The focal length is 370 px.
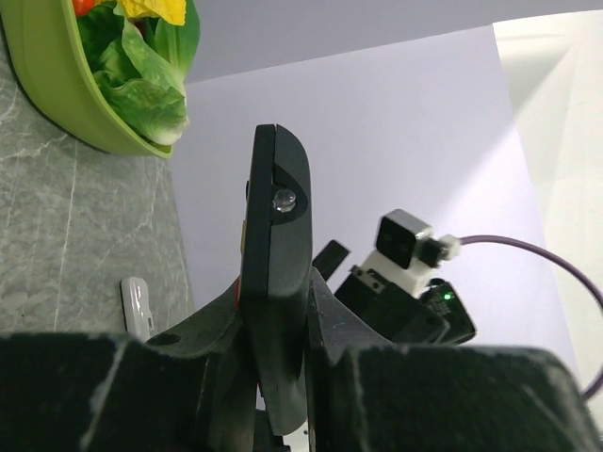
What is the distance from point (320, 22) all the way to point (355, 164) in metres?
0.325

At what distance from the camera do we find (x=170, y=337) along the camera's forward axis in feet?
0.250

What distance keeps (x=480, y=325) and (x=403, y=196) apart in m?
0.353

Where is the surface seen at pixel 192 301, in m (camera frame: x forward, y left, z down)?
(0.791, 0.231, 0.158)

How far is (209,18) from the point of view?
0.734 metres

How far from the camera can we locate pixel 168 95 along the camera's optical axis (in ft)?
1.292

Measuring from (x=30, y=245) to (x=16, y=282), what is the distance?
0.040 metres

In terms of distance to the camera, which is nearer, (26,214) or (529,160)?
(26,214)

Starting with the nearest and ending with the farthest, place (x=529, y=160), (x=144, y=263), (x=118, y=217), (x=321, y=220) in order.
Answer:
(x=118, y=217) < (x=144, y=263) < (x=321, y=220) < (x=529, y=160)

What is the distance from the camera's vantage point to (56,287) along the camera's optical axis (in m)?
0.352

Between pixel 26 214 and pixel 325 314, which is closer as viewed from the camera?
pixel 325 314

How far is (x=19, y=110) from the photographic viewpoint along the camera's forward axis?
35.6 centimetres

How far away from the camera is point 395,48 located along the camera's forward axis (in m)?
0.935

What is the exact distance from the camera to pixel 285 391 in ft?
0.328

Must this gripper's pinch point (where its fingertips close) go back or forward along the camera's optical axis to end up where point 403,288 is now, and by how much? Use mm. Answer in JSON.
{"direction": "forward", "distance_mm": 178}

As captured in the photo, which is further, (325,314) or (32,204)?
(32,204)

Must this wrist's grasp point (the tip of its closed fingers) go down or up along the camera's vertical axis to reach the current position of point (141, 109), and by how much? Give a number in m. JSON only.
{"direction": "up", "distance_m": 0.146}

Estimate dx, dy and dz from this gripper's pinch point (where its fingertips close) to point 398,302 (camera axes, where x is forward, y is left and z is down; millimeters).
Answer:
(158, -88, 44)

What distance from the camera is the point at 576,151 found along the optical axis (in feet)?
3.088

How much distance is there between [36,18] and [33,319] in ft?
0.906

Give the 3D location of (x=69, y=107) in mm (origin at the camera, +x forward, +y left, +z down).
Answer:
(375, 237, -124)

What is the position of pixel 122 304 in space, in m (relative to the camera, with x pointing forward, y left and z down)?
(0.473, 0.230, 0.098)

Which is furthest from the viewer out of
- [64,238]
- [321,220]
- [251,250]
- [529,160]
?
[529,160]

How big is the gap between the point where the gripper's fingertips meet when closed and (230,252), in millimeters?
718

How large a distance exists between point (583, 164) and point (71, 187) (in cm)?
112.6

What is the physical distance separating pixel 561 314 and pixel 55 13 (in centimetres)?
107.4

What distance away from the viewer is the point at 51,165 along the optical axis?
15.28 inches
